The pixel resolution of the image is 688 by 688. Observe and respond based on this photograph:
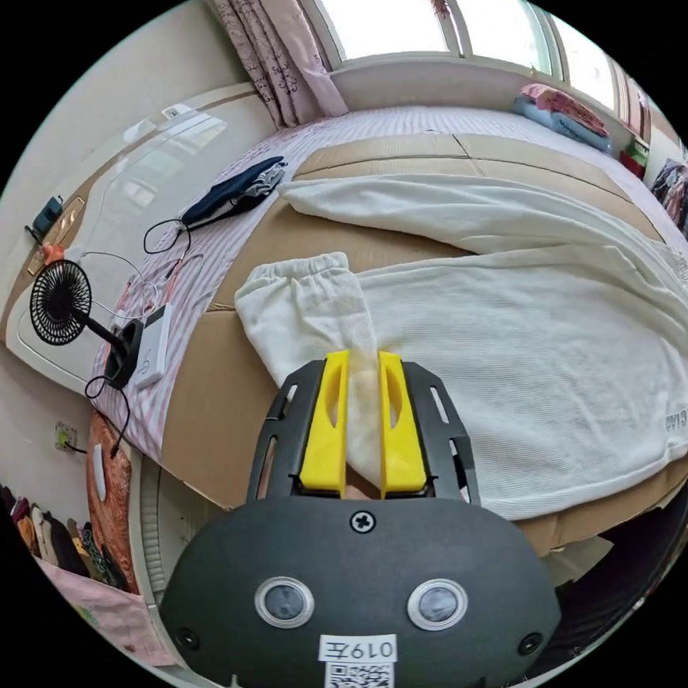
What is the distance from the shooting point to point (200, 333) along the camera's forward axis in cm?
30.9

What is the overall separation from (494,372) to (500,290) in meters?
0.096

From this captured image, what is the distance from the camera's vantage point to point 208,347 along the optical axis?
28.8 cm

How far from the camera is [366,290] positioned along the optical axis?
0.243 metres

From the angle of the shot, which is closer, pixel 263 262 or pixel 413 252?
pixel 413 252

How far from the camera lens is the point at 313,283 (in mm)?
247

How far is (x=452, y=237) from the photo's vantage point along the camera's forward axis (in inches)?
9.25

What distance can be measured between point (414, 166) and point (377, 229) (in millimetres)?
280

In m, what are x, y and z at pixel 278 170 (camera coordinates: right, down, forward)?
(-0.215, -0.559, 0.554)

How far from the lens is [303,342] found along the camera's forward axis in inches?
8.72

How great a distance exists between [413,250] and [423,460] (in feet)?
0.859

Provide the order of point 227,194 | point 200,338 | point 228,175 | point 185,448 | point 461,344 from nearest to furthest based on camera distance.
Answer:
point 461,344 → point 185,448 → point 200,338 → point 227,194 → point 228,175

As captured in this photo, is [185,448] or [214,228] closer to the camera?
[185,448]

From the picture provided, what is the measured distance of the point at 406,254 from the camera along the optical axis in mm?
260

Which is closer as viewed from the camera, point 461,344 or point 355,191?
point 461,344

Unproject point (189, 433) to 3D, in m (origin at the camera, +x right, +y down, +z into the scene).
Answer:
(-0.212, 0.117, 0.237)

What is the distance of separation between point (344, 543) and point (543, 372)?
21.8 centimetres

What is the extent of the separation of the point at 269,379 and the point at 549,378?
0.289 meters

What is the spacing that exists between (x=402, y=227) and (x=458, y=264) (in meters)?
0.099

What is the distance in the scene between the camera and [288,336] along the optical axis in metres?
0.230

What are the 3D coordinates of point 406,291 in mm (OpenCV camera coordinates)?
(67, -57, 227)

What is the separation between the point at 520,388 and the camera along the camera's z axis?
152mm

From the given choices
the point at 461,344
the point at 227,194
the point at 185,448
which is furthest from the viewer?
the point at 227,194
